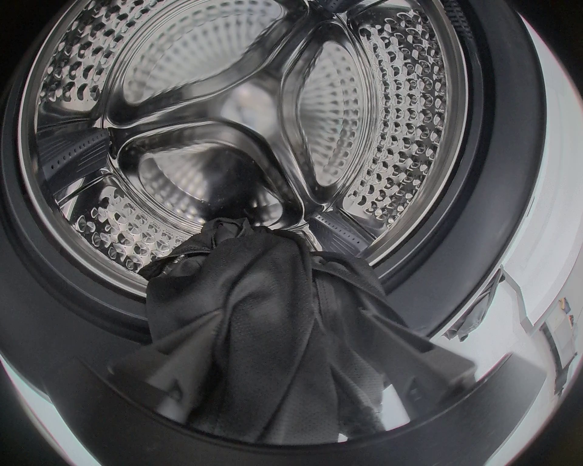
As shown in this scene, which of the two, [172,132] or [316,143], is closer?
[172,132]

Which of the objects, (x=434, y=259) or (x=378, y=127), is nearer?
(x=434, y=259)

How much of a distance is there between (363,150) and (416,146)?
102 millimetres

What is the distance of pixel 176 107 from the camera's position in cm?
15.7

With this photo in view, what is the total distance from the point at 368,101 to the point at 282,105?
150 millimetres

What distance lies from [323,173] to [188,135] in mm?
251

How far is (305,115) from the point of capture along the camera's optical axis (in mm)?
226

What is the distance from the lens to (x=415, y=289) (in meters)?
0.099

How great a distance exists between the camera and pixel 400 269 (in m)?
0.113

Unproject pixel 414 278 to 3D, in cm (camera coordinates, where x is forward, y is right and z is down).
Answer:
(10.3, 9.8, 3.6)

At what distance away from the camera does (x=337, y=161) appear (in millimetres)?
290

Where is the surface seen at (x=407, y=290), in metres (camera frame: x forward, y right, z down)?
(0.102, 0.091, 0.045)

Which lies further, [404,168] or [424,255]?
[404,168]

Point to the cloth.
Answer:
(266, 328)

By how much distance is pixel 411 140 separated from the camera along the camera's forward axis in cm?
18.1

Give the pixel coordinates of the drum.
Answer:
(242,122)

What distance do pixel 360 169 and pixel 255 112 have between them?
0.210 meters

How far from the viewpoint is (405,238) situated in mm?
124

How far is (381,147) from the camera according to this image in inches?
9.10
